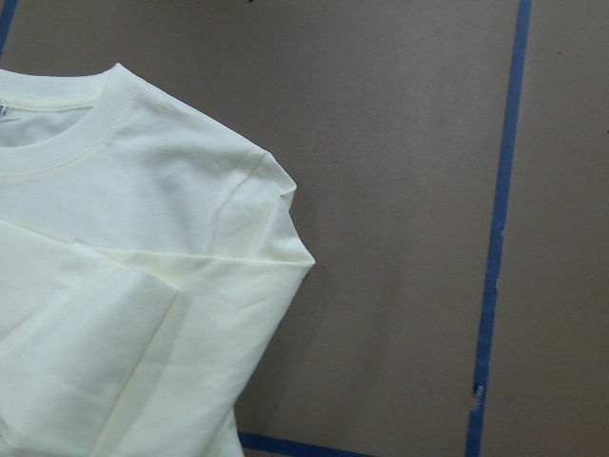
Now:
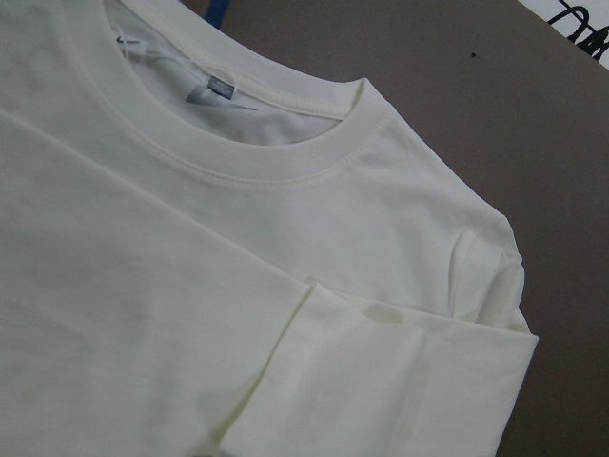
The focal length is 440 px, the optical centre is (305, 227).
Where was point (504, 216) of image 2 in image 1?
[285, 151]
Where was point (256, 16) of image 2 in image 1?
[20, 46]
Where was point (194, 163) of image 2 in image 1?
out of view
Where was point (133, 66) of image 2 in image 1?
out of view
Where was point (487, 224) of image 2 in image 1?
[257, 163]
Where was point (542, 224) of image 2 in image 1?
[338, 149]
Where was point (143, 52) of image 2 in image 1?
out of view
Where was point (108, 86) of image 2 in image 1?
out of view
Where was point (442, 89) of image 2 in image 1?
[203, 48]
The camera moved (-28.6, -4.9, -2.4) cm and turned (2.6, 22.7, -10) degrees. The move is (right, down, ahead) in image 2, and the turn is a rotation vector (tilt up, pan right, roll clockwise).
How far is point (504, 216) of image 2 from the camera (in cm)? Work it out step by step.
Same point in image 1: (285, 151)
Lens distortion: small
With the camera's turn undone = (285, 151) rotated by (-2.6, -22.7, 10) degrees = (113, 146)
Disparity in x = 113 - 504 = -391 px
Pixels from centre = 113 - 305 = -192 px
Depth = (focal length * move right - pixels from centre * move ahead) / disparity = (440 * (-28.6) - (-192) * (-2.4)) / (-391) = (-12584 - 460.8) / (-391) = -13044.8 / (-391) = 33.4 cm
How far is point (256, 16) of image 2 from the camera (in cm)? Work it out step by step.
Same point in image 1: (20, 46)
Lens distortion: small
With the camera's turn undone = (20, 46) rotated by (-2.6, -22.7, 10) degrees = (-261, -90)
Disparity in x = -261 - 256 = -517 px
Pixels from centre = -261 - 305 = -566 px
Depth = (focal length * move right - pixels from centre * move ahead) / disparity = (440 * (-28.6) - (-566) * (-2.4)) / (-517) = (-12584 - 1358.4) / (-517) = -13942.4 / (-517) = 27.0 cm
